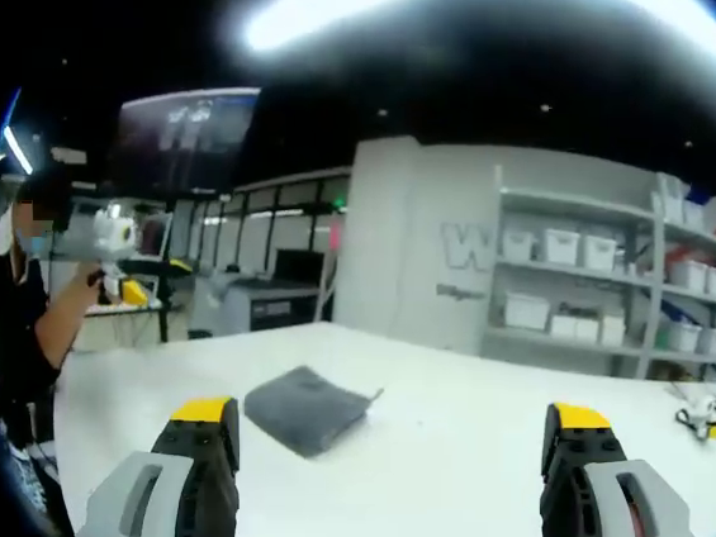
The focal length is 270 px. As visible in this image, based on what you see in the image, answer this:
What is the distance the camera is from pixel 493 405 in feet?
1.74

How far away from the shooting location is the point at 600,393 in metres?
0.51

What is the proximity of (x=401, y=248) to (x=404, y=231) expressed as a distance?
0.20m

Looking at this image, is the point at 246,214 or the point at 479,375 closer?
the point at 479,375

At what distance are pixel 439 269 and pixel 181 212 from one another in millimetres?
5646

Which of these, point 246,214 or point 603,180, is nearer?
point 603,180

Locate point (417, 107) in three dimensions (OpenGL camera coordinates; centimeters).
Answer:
(57.4, 168.7, -237.7)

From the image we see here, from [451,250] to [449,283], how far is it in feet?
1.12

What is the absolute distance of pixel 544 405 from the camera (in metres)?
0.50

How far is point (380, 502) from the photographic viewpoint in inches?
9.59

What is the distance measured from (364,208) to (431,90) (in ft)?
4.88

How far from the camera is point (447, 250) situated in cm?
266.5

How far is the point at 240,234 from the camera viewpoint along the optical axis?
4.95 meters

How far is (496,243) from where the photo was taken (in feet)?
6.07

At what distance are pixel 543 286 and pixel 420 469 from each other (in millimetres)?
2476

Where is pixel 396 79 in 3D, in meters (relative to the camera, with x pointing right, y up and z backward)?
(0.306, 1.775, -2.036)

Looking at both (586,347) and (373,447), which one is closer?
(373,447)

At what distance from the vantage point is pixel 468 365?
84.7 centimetres

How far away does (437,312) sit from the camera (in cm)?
266.2

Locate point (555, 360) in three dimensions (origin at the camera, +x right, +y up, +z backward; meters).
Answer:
(1.875, -0.865, -1.949)

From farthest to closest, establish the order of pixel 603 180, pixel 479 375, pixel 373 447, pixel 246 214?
pixel 246 214 > pixel 603 180 > pixel 479 375 > pixel 373 447

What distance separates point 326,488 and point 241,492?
114mm

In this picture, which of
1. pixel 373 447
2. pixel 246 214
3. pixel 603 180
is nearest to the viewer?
pixel 373 447
